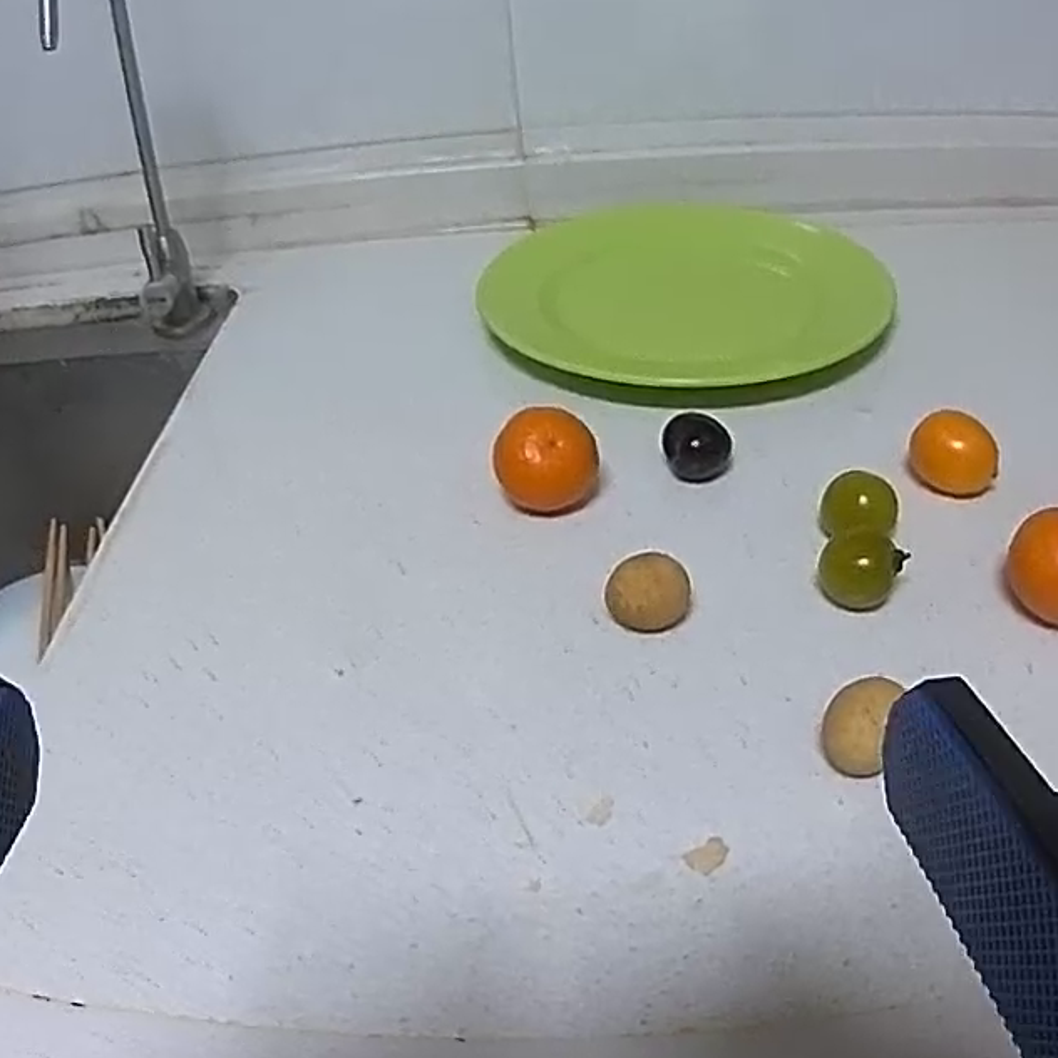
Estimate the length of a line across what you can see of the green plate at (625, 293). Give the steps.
Real span: about 21.7 cm
Edge pixels: (476, 297), (894, 297)
Apparent span = 894 - 476 = 418 px
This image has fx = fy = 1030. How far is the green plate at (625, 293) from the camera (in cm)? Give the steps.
Distance from the camera = focal length * real span / apparent span = 1030 * 21.7 / 418 = 53.5 cm
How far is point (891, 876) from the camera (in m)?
0.235
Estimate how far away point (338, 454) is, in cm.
44.9
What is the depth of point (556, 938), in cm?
23.5
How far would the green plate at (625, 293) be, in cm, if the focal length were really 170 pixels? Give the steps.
Distance from the camera = focal length * real span / apparent span = 170 * 21.7 / 418 = 8.8 cm
